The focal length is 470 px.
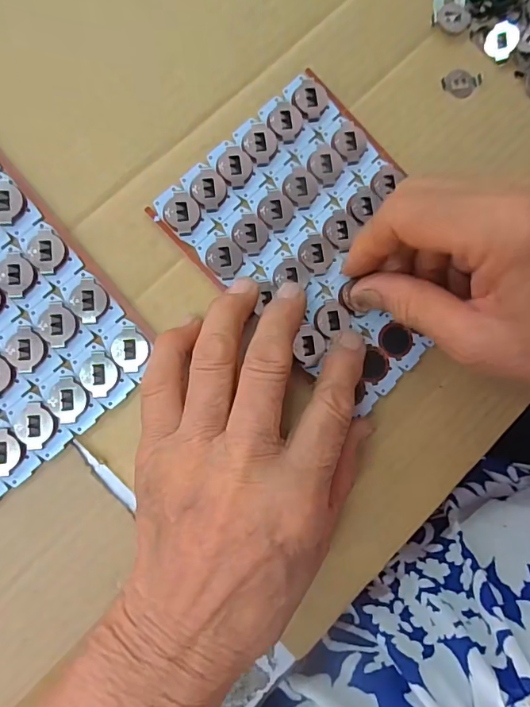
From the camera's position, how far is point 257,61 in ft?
0.81

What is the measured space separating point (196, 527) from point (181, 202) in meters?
0.15

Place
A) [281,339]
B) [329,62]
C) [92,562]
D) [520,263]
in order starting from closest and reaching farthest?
[520,263] < [281,339] < [92,562] < [329,62]

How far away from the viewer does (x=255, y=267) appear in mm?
234

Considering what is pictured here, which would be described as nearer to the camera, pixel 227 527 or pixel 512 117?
pixel 227 527

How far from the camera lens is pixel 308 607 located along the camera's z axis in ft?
0.75

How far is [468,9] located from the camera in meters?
0.26

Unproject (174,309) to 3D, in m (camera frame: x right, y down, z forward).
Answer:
(-0.044, -0.022, 0.228)

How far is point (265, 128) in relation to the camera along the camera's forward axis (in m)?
0.24

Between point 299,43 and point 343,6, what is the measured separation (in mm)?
33

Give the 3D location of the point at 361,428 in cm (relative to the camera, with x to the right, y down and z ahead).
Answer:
(4.6, 3.6, 22.1)

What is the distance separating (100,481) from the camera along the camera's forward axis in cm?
22.1

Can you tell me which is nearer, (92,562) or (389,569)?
(92,562)

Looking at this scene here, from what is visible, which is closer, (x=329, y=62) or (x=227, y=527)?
(x=227, y=527)

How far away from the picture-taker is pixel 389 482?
236mm

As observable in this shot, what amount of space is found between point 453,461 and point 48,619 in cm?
21.1

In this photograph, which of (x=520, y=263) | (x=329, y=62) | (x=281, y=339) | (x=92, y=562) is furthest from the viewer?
(x=329, y=62)

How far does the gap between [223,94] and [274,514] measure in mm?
209

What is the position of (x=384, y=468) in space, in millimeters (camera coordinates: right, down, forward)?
(61, 58, 236)

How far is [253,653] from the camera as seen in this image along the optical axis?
7.07 inches

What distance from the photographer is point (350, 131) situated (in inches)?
9.49

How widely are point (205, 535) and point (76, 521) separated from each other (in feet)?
0.27

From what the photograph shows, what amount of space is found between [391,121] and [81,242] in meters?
0.18
